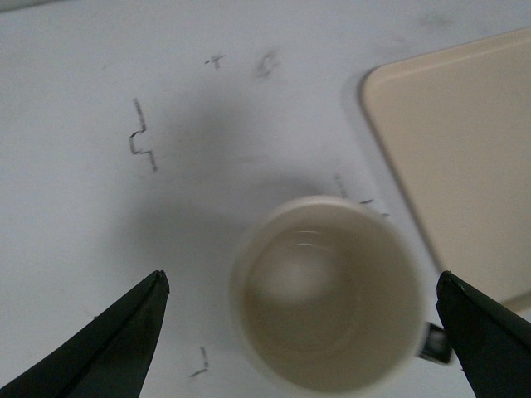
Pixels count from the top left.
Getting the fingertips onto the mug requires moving 1 in to the right, 4 in down and 4 in forward.
